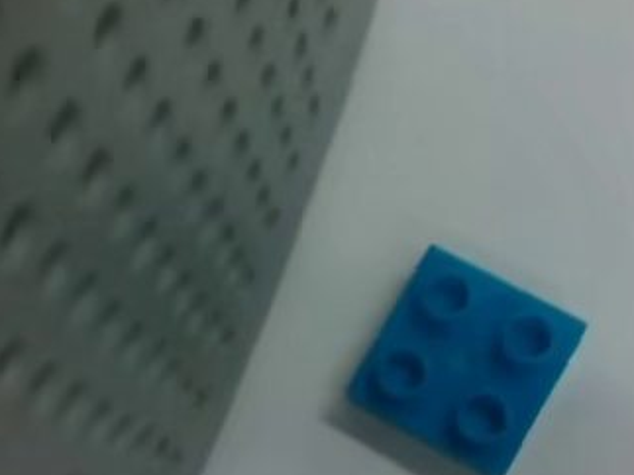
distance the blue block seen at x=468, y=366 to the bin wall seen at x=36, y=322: 4.3 inches.
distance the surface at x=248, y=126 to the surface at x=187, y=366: 1.4 inches.
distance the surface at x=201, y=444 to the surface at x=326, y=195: 2.3 inches.
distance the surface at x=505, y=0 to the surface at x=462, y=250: 2.0 inches.
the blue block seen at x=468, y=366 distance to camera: 8.2 inches.
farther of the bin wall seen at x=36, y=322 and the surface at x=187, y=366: The surface at x=187, y=366.
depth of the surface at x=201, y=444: 7.7 inches.
